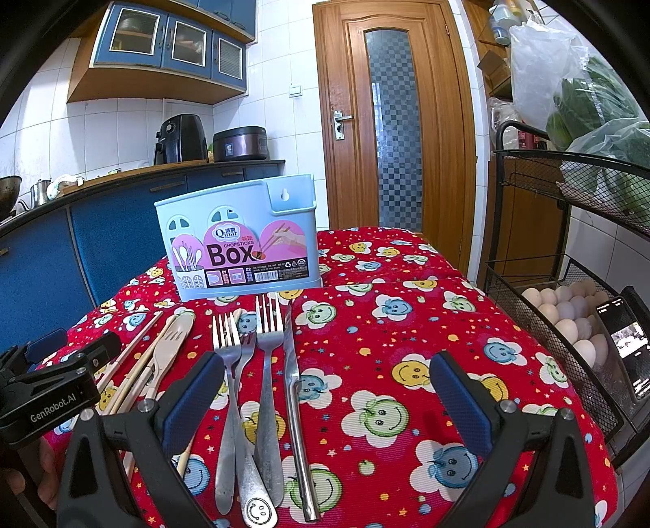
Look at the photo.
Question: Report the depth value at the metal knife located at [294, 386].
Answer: 15.3 centimeters

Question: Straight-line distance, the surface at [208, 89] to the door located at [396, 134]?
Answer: 112.7 centimeters

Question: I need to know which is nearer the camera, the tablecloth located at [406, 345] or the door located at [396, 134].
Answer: the tablecloth

